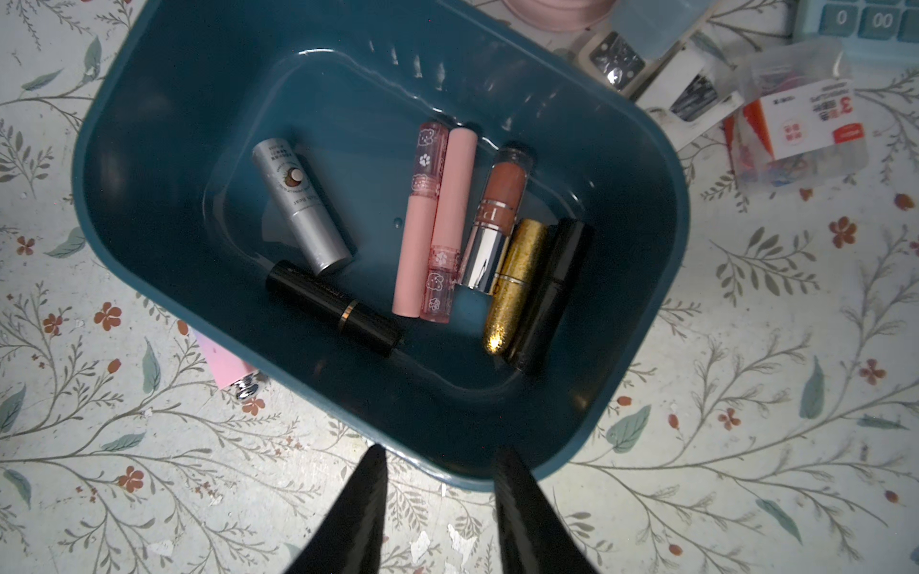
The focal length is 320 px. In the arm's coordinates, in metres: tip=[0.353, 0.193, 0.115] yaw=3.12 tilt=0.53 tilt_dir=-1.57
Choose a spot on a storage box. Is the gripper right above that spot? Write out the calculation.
Storage box: pixel (149, 149)
Spot straight below the gripper: (450, 383)
Error right in the picture ≈ -0.148 m
Error up in the picture ≈ 0.114 m
Picture right, in the arm's axes = (cos(yaw), sin(yaw)) = (cos(3.12), sin(3.12)) = (-1.000, 0.022)
Picture up, in the arm's axes = (-sin(yaw), cos(yaw)) = (-0.022, -1.000)
Move = error right × picture right + error up × picture up = -0.148 × (-1.000, 0.022) + 0.114 × (-0.022, -1.000) = (0.145, -0.117) m
Goal = tip + move = (0.353, 0.193) + (0.145, -0.117) = (0.498, 0.076) m
Distance to move = √(0.145² + (-0.117)²) = 0.186 m
Lined up (within 0.02 m)? 0.186 ≥ 0.02, so no
